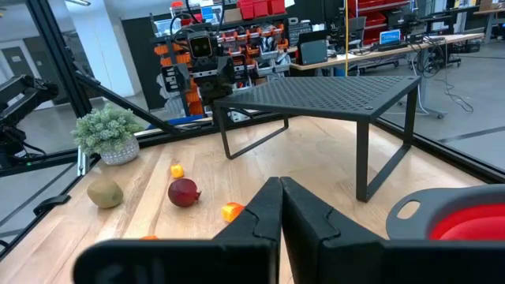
### For the fingertips to meet the brownish-green oval fruit at (104, 189), what sideways, vertical and forward/back shift is required? Report lengths in cm. Write numbers in words.
left twenty-eight centimetres, down eighteen centimetres, forward thirty centimetres

